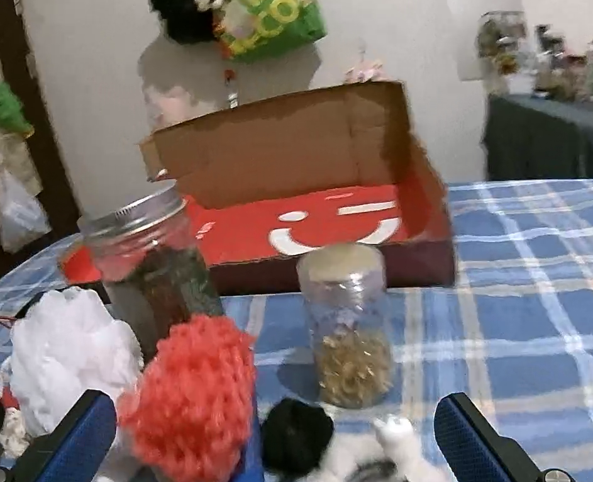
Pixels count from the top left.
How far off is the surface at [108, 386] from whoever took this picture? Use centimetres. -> roughly 14.4 cm
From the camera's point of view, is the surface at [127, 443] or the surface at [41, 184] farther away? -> the surface at [41, 184]
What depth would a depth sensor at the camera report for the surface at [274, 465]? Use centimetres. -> roughly 15.1 cm
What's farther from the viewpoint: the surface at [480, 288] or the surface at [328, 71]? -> the surface at [328, 71]
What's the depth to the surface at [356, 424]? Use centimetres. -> roughly 17.9 cm
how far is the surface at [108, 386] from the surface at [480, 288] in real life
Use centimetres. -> roughly 24.7 cm
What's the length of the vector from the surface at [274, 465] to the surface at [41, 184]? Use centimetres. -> roughly 177.6 cm
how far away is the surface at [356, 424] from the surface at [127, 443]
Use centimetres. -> roughly 11.2 cm
